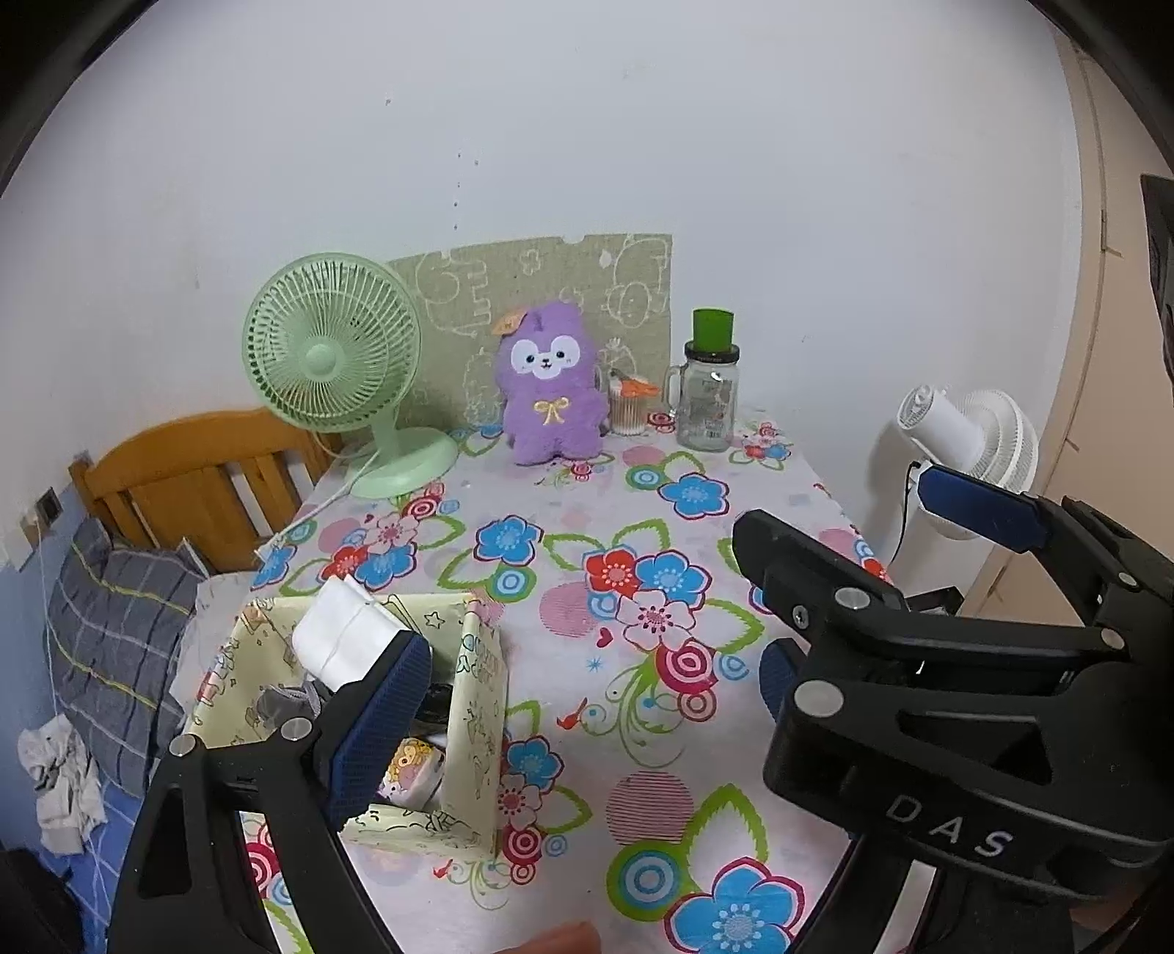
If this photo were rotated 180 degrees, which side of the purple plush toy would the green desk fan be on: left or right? right
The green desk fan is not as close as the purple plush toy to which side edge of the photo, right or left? right
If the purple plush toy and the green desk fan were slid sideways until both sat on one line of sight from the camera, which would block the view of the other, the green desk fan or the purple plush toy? the green desk fan
